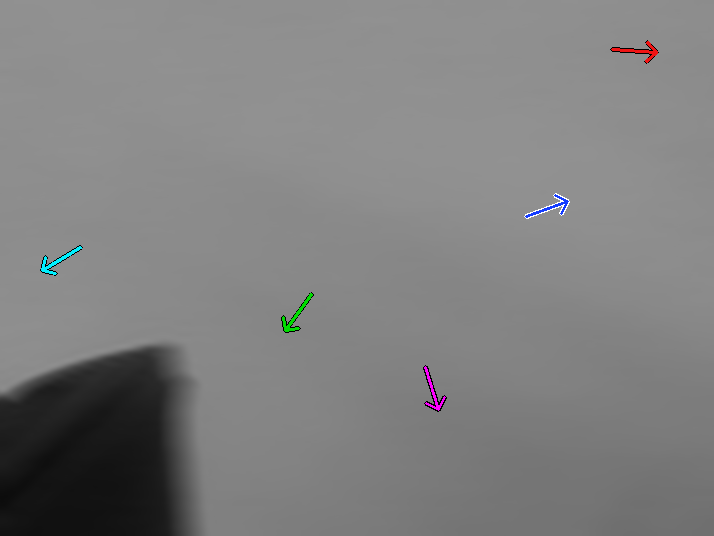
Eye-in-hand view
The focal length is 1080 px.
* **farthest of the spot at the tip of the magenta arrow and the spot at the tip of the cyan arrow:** spot at the tip of the cyan arrow
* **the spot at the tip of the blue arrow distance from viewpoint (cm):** 28
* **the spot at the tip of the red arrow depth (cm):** 30
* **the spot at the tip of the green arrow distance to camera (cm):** 27
